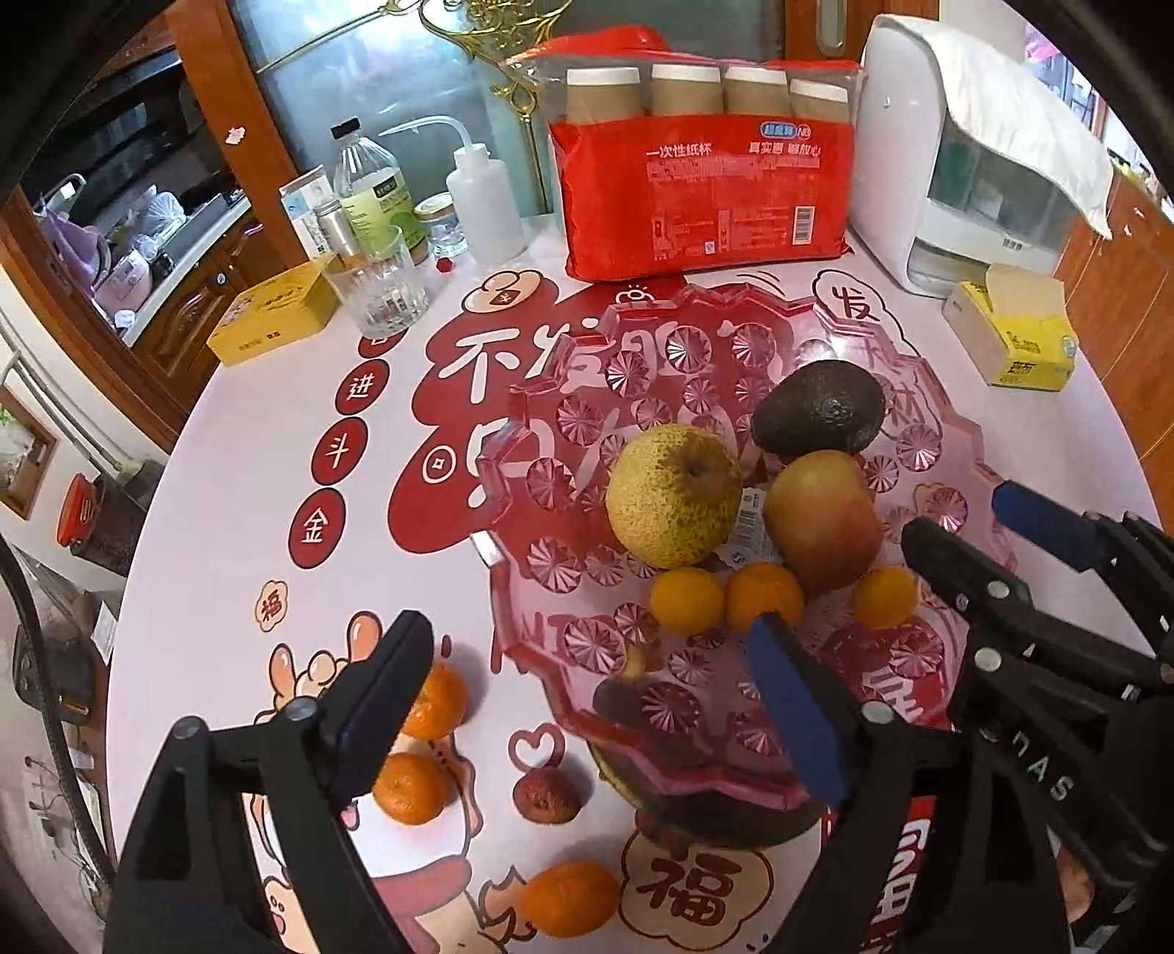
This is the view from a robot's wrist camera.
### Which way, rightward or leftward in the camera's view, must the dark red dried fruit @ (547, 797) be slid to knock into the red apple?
rightward

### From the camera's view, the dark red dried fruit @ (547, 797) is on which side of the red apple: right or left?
left

